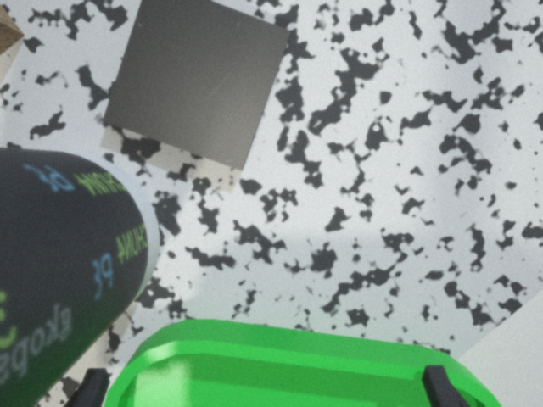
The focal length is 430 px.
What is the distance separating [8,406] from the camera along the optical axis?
0.200ft

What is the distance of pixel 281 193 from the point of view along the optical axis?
144mm

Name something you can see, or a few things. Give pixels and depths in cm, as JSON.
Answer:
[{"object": "tile", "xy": [197, 77], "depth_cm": 13.3}]

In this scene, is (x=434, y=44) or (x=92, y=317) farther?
(x=434, y=44)

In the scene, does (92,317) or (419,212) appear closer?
(92,317)

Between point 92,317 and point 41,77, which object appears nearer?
point 92,317

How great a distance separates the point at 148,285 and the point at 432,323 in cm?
9.9

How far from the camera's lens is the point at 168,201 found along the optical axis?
0.144 m

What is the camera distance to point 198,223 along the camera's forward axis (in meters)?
0.145

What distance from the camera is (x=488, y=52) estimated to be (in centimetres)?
14.2

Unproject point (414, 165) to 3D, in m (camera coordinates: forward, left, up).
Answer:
(0.145, -0.048, 0.013)

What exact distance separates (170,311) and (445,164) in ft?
0.350

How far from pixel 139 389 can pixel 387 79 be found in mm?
134

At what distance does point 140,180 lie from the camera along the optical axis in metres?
0.143

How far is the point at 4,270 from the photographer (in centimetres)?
6.0

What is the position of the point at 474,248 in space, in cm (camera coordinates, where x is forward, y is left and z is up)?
(14.8, -7.0, -1.5)

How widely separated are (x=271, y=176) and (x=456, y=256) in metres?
0.069

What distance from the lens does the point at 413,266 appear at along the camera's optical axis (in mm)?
148
